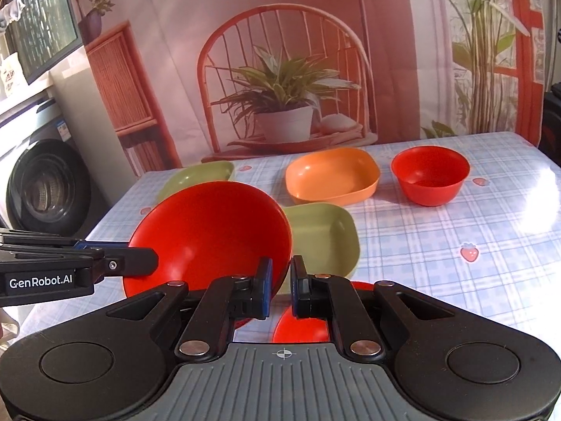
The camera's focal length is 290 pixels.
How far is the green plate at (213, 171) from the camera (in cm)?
59.5
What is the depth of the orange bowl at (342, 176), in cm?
46.9
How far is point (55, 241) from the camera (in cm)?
14.7
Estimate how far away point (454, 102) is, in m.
0.598
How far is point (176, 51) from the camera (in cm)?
62.4
